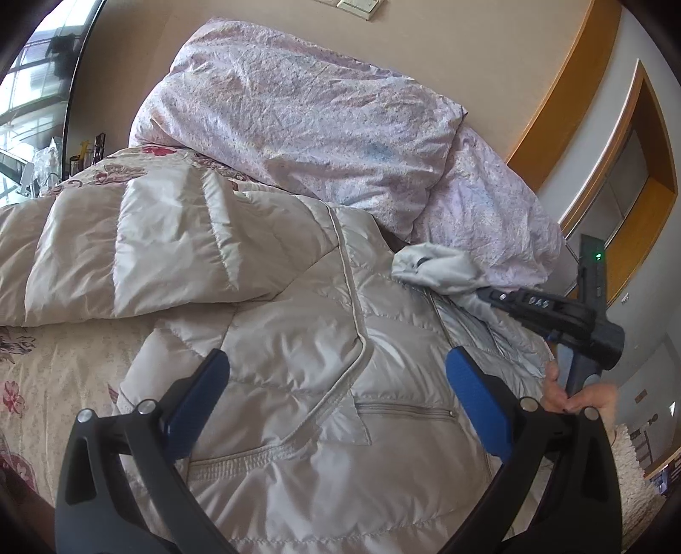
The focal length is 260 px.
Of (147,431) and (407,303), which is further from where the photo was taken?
(407,303)

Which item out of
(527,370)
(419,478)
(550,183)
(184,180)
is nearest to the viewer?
(419,478)

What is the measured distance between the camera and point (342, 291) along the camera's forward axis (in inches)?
10.96

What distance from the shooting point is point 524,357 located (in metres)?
0.377

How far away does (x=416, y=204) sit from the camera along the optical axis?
0.496 meters

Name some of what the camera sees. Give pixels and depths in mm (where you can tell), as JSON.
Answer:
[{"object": "jacket", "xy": [298, 349], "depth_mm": 186}, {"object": "bedspread", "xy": [51, 375]}]

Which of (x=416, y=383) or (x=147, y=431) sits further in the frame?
(x=416, y=383)

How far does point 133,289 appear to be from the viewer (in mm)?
142

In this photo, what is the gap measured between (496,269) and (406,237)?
10.52 inches

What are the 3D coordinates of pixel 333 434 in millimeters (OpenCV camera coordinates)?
(-3, 100, 147)

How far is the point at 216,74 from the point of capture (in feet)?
1.139

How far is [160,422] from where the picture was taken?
56 mm

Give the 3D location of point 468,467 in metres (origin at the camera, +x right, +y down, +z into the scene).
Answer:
(0.111, 0.162, 0.160)

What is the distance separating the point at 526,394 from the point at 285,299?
374 mm

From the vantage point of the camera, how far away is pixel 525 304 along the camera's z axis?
0.701 ft

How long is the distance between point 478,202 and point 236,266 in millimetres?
529

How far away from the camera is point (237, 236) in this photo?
0.217m

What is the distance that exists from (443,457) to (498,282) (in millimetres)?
530
